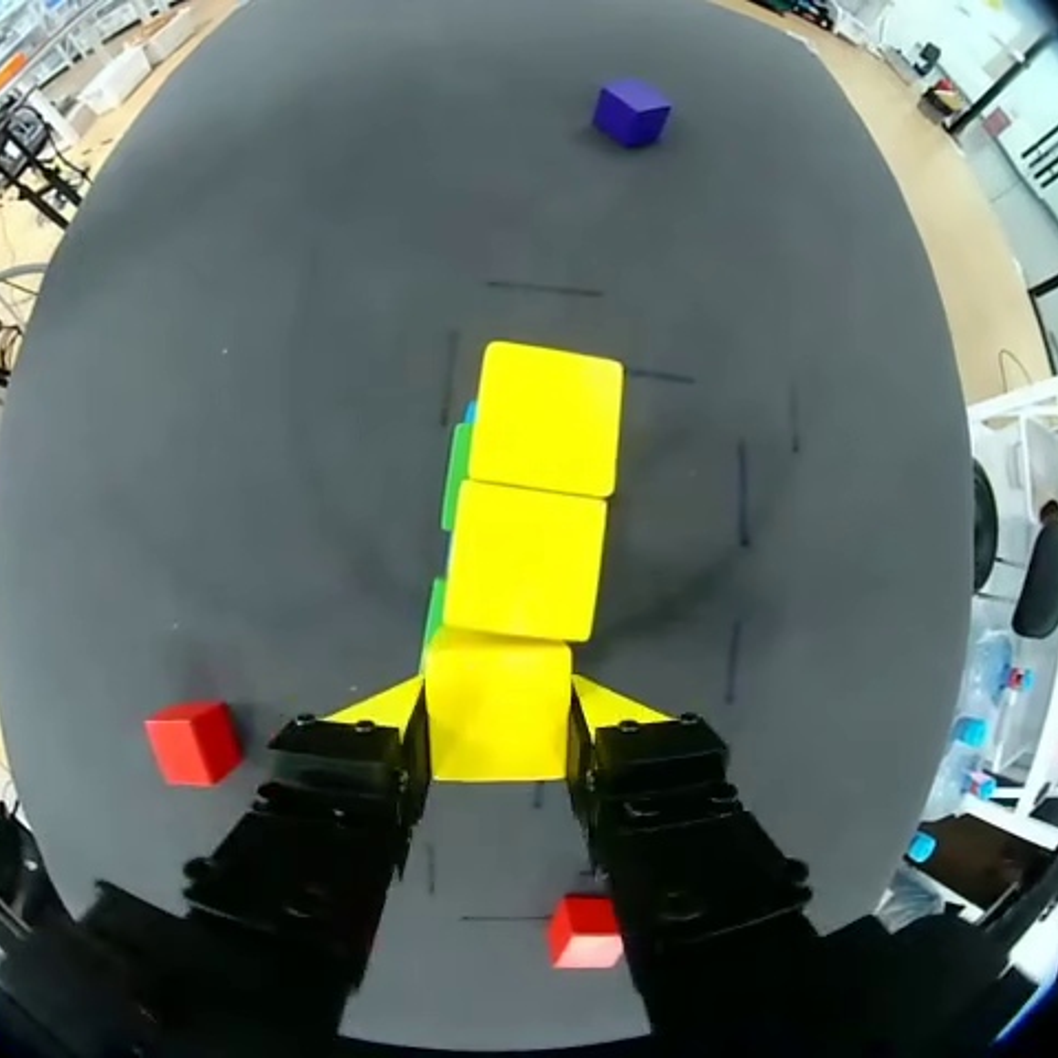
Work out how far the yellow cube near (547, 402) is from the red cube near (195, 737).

18.1 centimeters.

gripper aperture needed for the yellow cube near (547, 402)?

3.0 centimeters.

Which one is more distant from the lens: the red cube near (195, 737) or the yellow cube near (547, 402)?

The red cube.

